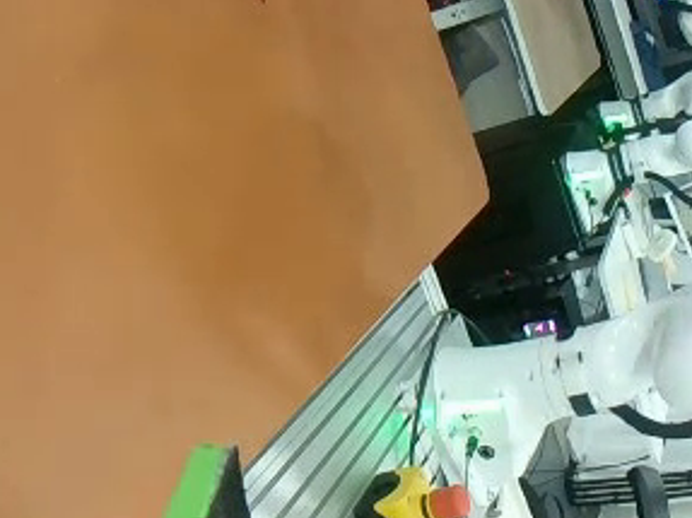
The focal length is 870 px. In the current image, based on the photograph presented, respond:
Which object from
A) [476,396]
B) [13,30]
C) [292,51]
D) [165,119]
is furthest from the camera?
[476,396]

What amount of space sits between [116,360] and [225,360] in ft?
0.35

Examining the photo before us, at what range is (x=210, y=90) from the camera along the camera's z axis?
67.0 cm

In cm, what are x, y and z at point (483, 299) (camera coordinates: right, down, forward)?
(35.2, 10.7, 223.4)

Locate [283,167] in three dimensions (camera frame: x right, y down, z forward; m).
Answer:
(-0.054, -0.077, 0.739)

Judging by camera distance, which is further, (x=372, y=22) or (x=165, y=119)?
(x=372, y=22)

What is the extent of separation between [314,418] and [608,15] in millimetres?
1778

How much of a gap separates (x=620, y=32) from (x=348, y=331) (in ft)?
5.78

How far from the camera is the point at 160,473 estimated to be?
51.5 cm

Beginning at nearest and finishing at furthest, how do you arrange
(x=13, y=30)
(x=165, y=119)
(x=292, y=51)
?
(x=13, y=30), (x=165, y=119), (x=292, y=51)

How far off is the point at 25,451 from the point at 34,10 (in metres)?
0.27

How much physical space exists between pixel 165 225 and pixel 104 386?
131 millimetres

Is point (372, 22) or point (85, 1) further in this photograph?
point (372, 22)

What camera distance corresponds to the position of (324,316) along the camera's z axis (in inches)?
29.08

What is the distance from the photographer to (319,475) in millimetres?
815

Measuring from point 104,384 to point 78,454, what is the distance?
0.164ft

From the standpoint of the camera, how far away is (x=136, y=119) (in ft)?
1.91

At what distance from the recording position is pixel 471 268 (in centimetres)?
222.8

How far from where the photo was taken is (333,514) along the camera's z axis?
2.707 ft

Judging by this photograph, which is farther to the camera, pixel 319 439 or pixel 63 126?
pixel 319 439

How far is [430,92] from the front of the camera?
1.11 metres

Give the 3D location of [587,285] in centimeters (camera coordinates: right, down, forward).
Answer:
(59.1, 6.8, 209.6)

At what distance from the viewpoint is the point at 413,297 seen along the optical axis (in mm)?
1137
